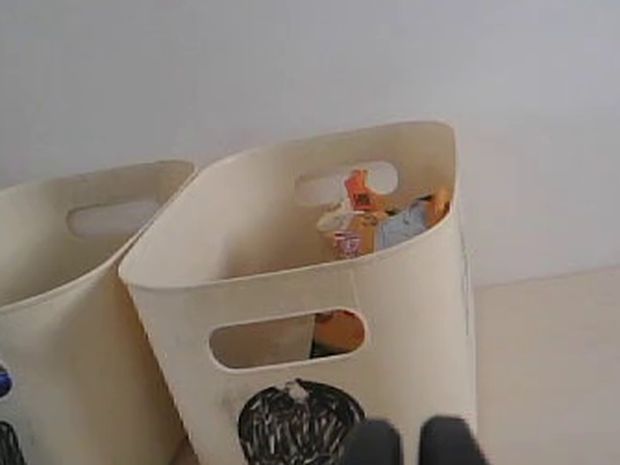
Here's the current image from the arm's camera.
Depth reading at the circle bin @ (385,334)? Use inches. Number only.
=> 17.5
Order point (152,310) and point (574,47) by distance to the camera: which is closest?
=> point (152,310)
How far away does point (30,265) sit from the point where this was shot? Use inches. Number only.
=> 28.1
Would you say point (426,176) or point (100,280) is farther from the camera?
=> point (426,176)
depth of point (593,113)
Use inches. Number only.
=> 24.9
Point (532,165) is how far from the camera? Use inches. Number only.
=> 25.8
